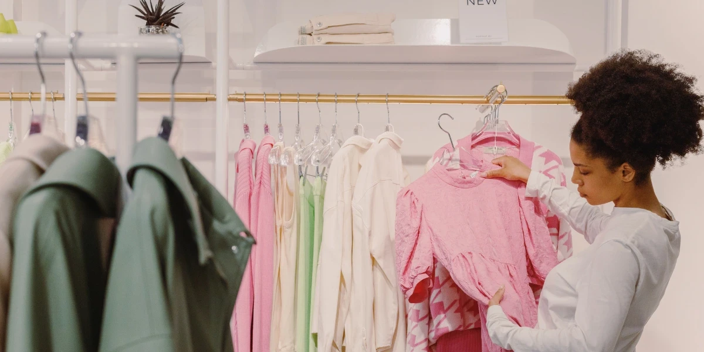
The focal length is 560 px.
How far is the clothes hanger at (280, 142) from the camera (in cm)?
192.4
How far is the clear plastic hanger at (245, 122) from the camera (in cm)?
205.9
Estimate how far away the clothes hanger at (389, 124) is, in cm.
206.7
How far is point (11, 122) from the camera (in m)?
1.960
